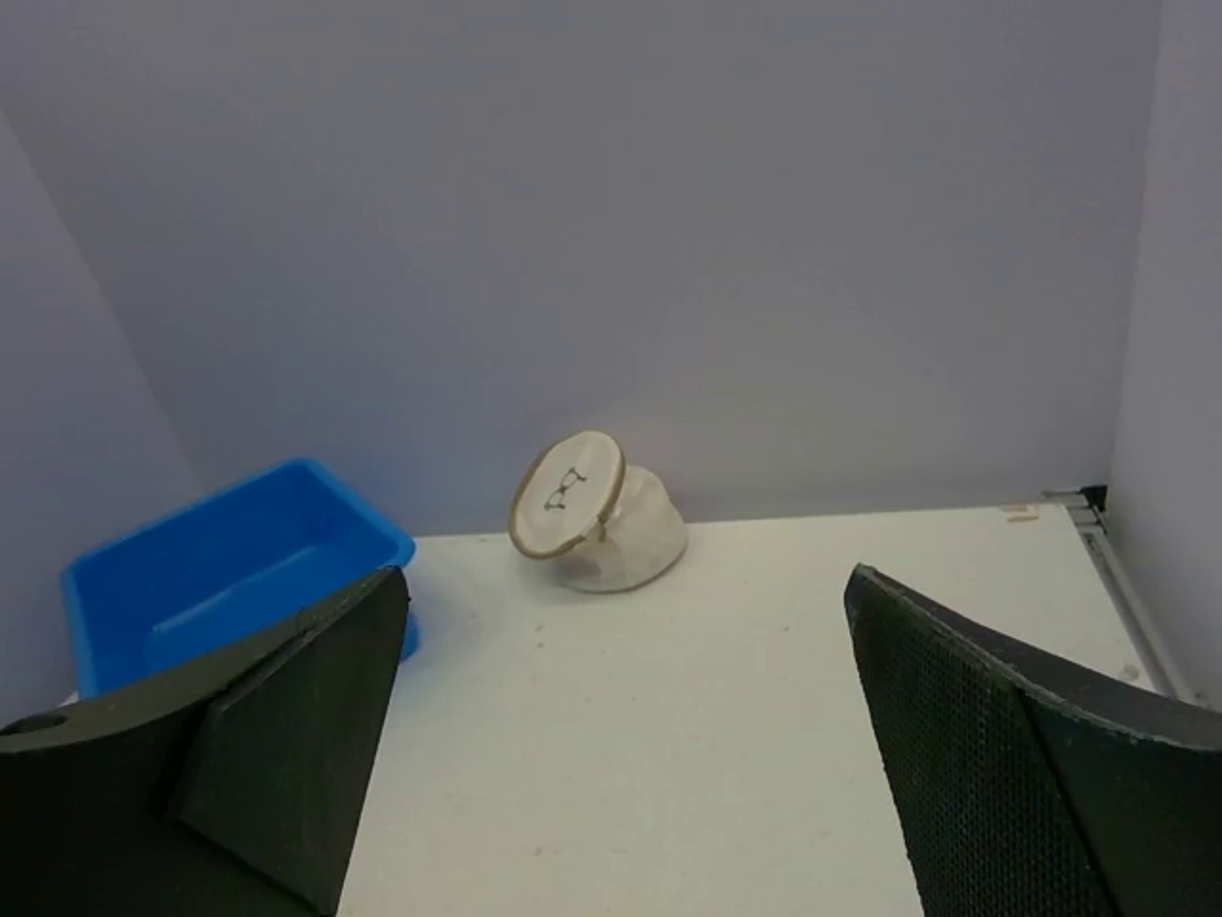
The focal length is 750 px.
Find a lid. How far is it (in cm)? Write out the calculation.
Pixel: (569, 488)
Opposite edges: (534, 559), (598, 432)
Apparent size = sqrt((598 - 534)**2 + (559 - 432)**2) = 142 px
Actual size ~ 15.9 cm
Depth = focal length * actual size / apparent size = 750 * 15.9 / 142 = 84.0 cm
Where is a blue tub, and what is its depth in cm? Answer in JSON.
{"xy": [201, 577], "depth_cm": 95.5}
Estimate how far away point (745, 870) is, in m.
0.521
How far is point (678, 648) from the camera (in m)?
0.725
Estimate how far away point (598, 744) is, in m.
0.644
